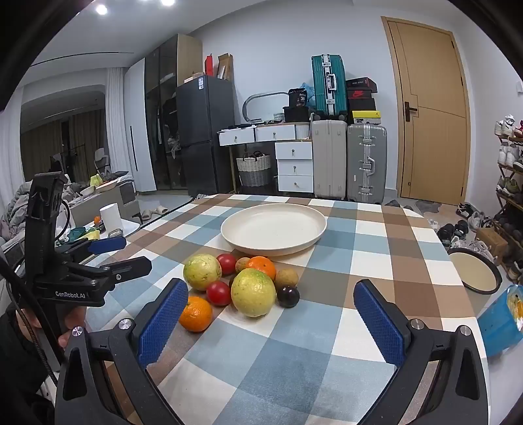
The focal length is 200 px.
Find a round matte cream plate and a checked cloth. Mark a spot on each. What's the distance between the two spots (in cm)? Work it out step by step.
Round matte cream plate: at (274, 229), depth ≈ 43.8 cm
Checked cloth: at (294, 360), depth ≈ 16.8 cm
Offset across the image ≈ 12.9 cm
Depth offset = 43.8 − 16.8 = 27.0 cm
Distance = √(offset across the image² + depth offset²) = √(12.9² + 27.0²) = 29.9 cm
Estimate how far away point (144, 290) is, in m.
0.269
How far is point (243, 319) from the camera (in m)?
0.223
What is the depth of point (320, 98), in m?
1.829
